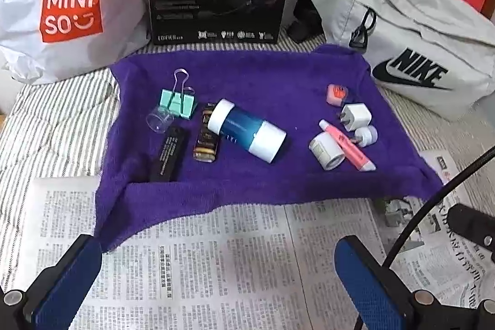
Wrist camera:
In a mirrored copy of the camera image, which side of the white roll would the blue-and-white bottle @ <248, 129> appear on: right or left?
Right

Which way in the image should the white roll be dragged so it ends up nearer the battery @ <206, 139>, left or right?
Left

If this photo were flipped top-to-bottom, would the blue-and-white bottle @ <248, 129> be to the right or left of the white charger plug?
Left

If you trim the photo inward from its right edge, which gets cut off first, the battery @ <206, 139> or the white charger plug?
The white charger plug

